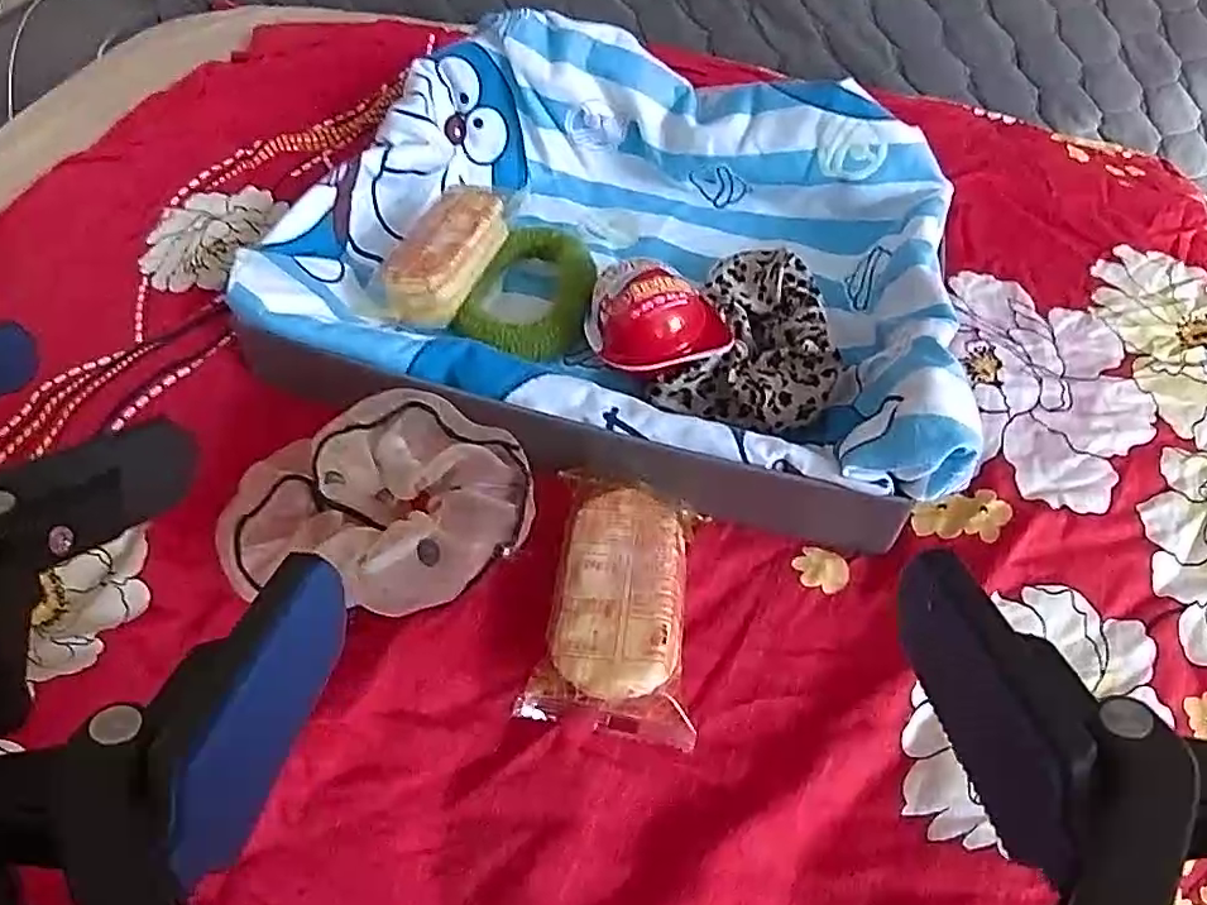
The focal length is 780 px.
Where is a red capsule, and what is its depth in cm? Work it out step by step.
Location: (660, 324)
Opposite edges: (599, 337), (705, 299)
Span in pixels = √((705 − 599)² + (337 − 299)²) = 113 px
Real span ≈ 4.7 cm
Distance = focal length × real span / span in pixels = 780 × 4.7 / 113 = 32.4 cm
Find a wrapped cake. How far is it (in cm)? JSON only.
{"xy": [445, 254], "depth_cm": 34.1}
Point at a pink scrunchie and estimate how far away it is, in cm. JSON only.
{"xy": [393, 494], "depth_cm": 26.8}
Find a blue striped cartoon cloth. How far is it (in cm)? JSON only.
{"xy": [708, 170], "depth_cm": 42.3}
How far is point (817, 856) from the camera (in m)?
0.200
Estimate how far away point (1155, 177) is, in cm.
47.7
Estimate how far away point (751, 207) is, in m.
0.437
